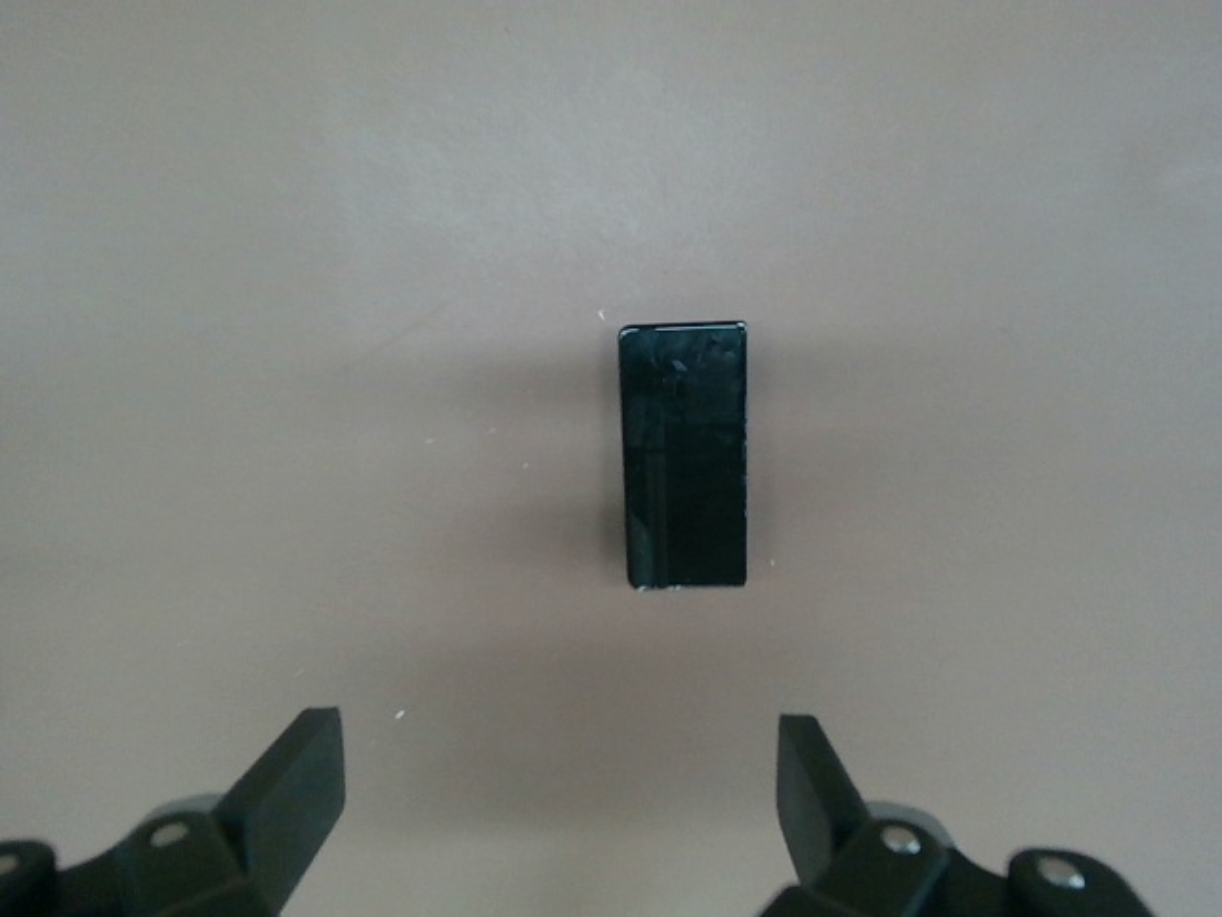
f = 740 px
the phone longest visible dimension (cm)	15.6
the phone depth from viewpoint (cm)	42.7
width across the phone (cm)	7.0
